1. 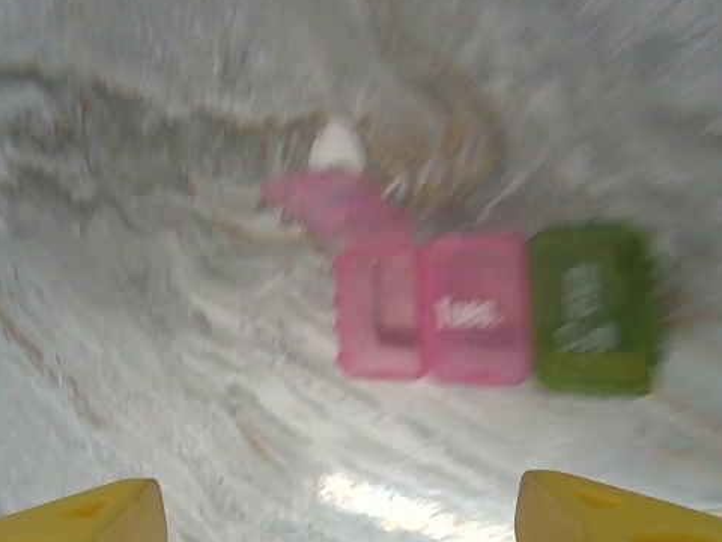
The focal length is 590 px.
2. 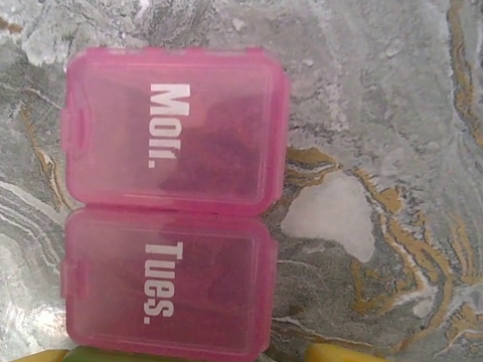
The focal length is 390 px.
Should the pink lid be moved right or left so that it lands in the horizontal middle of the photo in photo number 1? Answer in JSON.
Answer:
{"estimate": "left"}
